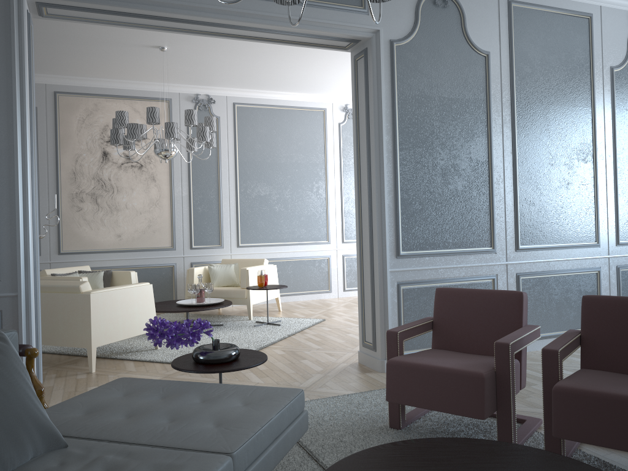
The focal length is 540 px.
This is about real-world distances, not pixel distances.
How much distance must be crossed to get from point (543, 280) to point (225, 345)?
2.68 metres

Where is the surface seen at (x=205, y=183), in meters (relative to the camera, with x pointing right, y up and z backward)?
(-1.35, 0.53, -6.75)

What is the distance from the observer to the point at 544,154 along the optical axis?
161 inches

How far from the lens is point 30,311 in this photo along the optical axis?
2772mm

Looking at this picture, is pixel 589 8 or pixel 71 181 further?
pixel 71 181

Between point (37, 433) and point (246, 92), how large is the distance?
5.97 meters

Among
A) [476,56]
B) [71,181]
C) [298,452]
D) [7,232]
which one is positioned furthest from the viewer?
[71,181]

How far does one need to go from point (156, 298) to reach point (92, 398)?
4.72m

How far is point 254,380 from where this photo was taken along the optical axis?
3442mm

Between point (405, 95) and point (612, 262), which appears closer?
point (405, 95)

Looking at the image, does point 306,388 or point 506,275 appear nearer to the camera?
point 306,388

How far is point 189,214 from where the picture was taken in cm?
667

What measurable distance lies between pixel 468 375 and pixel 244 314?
13.9ft

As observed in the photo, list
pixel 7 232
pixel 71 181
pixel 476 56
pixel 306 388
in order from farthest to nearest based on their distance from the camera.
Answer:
pixel 71 181 > pixel 476 56 > pixel 306 388 > pixel 7 232

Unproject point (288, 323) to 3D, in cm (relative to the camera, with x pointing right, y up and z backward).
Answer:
(-25, -98, -544)

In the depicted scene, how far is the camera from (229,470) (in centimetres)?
138

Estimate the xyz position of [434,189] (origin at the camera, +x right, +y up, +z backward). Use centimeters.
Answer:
(82, 25, -370)

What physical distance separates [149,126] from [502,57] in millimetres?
4211

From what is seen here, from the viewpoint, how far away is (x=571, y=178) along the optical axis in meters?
4.18

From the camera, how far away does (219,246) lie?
22.3ft

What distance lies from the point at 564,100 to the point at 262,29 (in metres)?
2.40

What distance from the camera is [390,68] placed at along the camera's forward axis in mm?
3588

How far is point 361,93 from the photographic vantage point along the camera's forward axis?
12.2 ft
